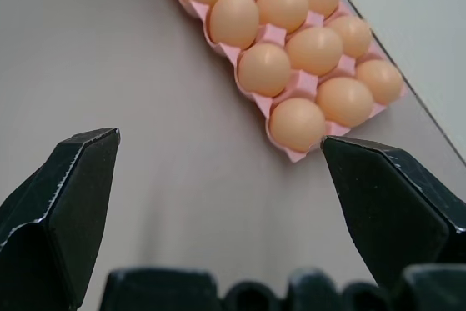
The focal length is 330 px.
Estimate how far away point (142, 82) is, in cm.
26.0
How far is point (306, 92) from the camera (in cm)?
24.8
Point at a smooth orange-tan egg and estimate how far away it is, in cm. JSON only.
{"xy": [381, 76], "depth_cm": 25.8}
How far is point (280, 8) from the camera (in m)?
0.265
